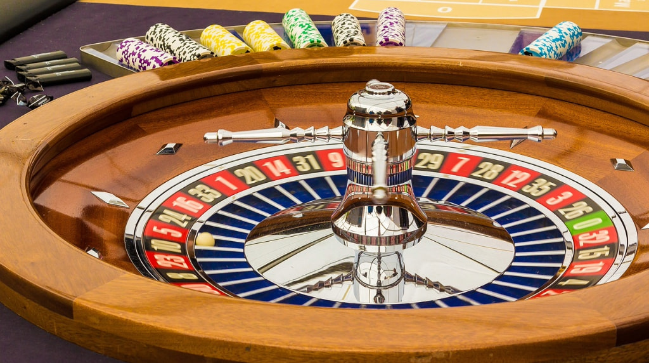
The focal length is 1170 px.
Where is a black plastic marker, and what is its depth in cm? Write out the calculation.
Location: (61, 77)
Edges: (25, 80), (91, 74)
Apparent size = sqrt((91 - 25)^2 + (80 - 74)^2) = 66 px
Physical size: about 8.7 cm
Depth = focal length * physical size / apparent size = 1170 * 8.7 / 66 = 154.2 cm
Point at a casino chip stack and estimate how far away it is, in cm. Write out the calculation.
Location: (176, 43)
Edges: (147, 30), (213, 56)
Apparent size = sqrt((213 - 147)^2 + (56 - 30)^2) = 71 px
Physical size: about 9.6 cm
Depth = focal length * physical size / apparent size = 1170 * 9.6 / 71 = 158.2 cm
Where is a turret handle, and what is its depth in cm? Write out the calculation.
Location: (276, 135)
Edges: (203, 138), (342, 134)
Apparent size = sqrt((342 - 203)^2 + (138 - 134)^2) = 139 px
Physical size: about 13.6 cm
Depth = focal length * physical size / apparent size = 1170 * 13.6 / 139 = 114.5 cm
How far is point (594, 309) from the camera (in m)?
0.94
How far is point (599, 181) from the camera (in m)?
1.25
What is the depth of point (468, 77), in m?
1.37
